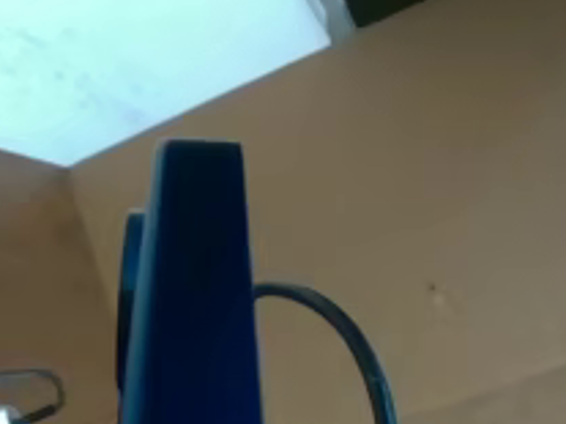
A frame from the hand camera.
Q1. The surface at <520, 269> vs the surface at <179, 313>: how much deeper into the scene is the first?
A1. about 861 millimeters

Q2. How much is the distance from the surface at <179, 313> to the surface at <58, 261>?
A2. about 920 millimeters

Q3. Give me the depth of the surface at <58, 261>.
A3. about 972 millimeters

